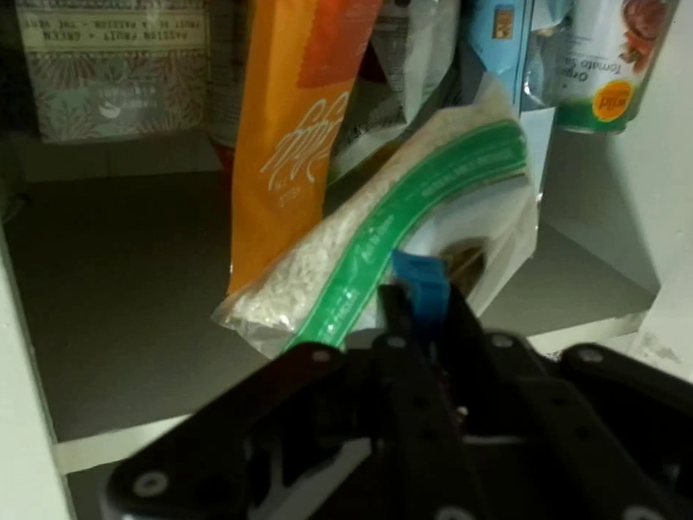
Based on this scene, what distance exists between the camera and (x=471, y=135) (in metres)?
0.184

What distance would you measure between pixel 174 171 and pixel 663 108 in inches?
16.21

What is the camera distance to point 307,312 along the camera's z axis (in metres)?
0.195

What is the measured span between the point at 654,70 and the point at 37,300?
0.464m

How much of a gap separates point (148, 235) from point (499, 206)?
0.299 meters

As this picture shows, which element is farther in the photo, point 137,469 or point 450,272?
point 450,272

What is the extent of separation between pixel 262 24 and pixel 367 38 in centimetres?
7.6

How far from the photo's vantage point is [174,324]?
0.322 m

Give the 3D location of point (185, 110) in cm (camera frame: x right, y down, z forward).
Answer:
(-7.9, -7.3, 25.6)

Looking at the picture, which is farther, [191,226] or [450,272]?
[191,226]

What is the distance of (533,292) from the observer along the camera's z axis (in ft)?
1.388

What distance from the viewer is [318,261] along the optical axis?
19.4cm

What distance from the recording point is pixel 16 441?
8.34 inches

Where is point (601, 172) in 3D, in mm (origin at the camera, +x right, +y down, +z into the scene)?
(216, -74, 462)

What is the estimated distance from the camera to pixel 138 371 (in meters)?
0.287

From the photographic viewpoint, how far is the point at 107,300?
13.17 inches

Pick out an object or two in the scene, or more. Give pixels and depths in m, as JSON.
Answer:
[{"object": "tomato can", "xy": [597, 61], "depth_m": 0.382}, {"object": "orange packet", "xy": [285, 144], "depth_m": 0.259}]

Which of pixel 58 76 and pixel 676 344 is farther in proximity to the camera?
pixel 676 344
